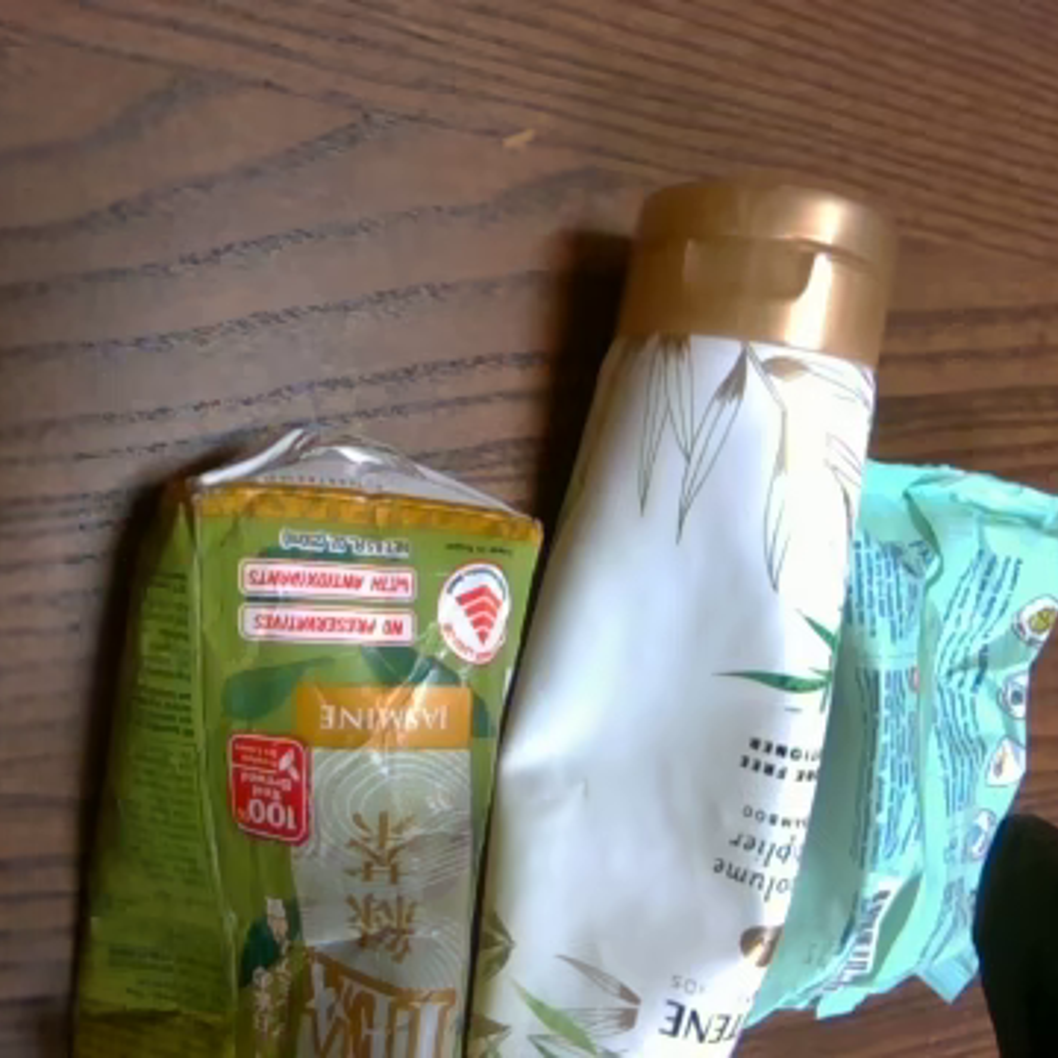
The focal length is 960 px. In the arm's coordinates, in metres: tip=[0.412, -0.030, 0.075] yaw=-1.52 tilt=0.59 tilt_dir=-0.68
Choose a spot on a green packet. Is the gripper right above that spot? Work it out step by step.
Green packet: at (333, 577)
Where the gripper would land: (334, 768)
Gap right in the picture ≈ -0.001 m
Gap up in the picture ≈ 0.026 m
Picture right, in the arm's axes = (cos(yaw), sin(yaw)) = (cos(-1.52), sin(-1.52)) = (0.051, -0.999)
Picture up, in the arm's axes = (-sin(yaw), cos(yaw)) = (0.999, 0.051)
Move = gap right * picture right + gap up * picture up = -0.001 * (0.051, -0.999) + 0.026 * (0.999, 0.051) = (0.026, 0.002) m
New position = tip + move = (0.412, -0.030) + (0.026, 0.002) = (0.438, -0.028) m
Distance to move = sqrt(0.026^2 + 0.002^2) = 0.026 m
Lined up (within 0.02 m)? 0.026 >= 0.02, so no
